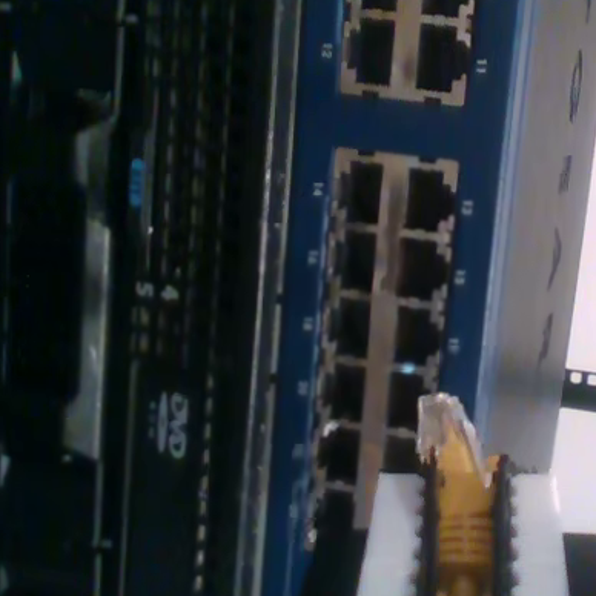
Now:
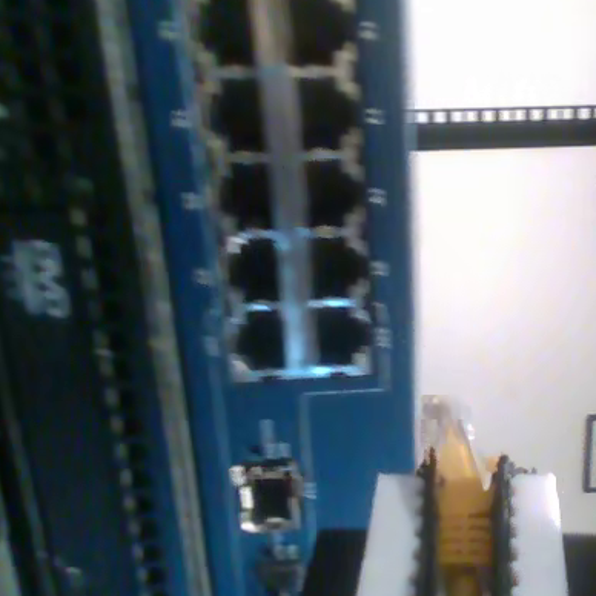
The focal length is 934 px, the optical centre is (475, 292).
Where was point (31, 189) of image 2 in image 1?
[185, 350]
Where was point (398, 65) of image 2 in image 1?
[480, 302]
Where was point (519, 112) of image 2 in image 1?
out of view
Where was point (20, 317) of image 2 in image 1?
[154, 448]
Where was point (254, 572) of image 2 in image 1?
out of view
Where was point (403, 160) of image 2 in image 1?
[474, 380]
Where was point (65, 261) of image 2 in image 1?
[195, 410]
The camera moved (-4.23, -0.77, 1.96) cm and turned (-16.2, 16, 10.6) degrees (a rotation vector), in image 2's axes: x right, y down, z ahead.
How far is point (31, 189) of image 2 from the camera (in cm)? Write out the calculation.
In image 1: (185, 350)
Lens distortion: small
Corrected for the turn = (185, 350) rotated by (16.2, -16, -10.6) degrees = (-152, 160)
Disparity in x = -152 - 31 = -183 px
Pixels from centre = -152 - 475 = -627 px
Depth = (focal length × move right - pixels from centre × move ahead) / disparity = (934 × (-4.23) - (-627) × 1.96) / (-183) = (-3950.82 - (-1228.92)) / (-183) = -2721.9 / (-183) = 14.9 cm
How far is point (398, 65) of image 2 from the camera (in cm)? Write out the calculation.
In image 1: (480, 302)
Lens distortion: small
Corrected for the turn = (480, 302) rotated by (16.2, -16, -10.6) degrees = (183, 51)
Disparity in x = 183 - 398 = -215 px
Pixels from centre = 183 - 475 = -292 px
Depth = (focal length × move right - pixels from centre × move ahead) / disparity = (934 × (-4.23) - (-292) × 1.96) / (-215) = (-3950.82 - (-572.32)) / (-215) = -3378.5 / (-215) = 15.7 cm
